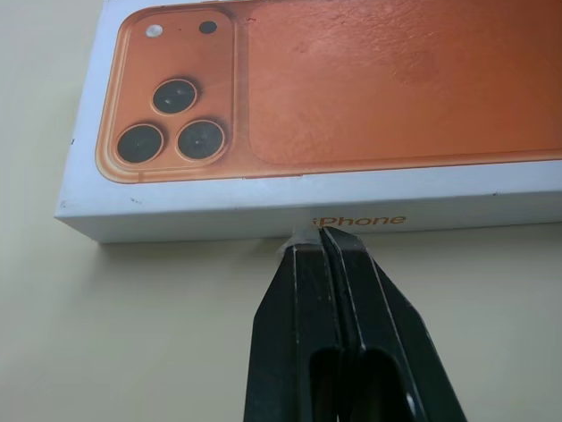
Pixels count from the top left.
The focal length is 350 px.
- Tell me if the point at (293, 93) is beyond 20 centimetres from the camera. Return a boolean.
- False
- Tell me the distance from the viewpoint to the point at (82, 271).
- 12.1 centimetres
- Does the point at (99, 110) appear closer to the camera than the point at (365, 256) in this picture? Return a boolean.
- False
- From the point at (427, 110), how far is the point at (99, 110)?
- 10.0 centimetres
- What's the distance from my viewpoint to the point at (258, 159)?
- 10.1 centimetres
